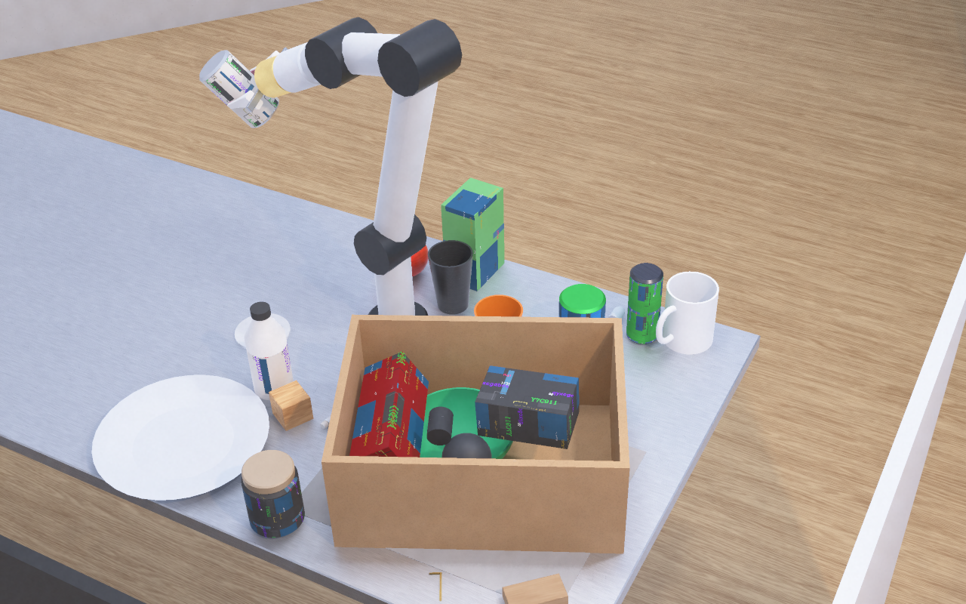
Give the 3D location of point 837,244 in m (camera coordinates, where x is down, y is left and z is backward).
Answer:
(-0.163, -1.000, -3.515)

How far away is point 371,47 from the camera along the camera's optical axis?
5.661 ft

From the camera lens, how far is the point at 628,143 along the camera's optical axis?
395.5 centimetres

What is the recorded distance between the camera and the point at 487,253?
214.6cm

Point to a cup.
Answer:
[451,275]

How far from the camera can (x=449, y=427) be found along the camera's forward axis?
1.714 m

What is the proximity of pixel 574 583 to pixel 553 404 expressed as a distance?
9.52 inches

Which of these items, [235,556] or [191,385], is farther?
[235,556]

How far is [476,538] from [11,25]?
11.360ft

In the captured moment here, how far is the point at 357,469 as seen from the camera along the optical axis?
1.629 meters

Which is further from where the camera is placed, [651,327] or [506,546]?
[651,327]

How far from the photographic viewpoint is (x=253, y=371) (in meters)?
1.915

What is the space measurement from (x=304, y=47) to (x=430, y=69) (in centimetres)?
29.0

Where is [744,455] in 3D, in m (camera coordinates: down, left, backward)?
(0.357, -0.608, -2.895)

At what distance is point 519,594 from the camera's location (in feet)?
5.361

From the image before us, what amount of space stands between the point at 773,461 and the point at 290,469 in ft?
4.948

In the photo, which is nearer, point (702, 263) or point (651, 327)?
point (651, 327)

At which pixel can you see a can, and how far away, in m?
(235, 86), 1.996 m

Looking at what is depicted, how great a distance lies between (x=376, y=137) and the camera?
13.187 ft
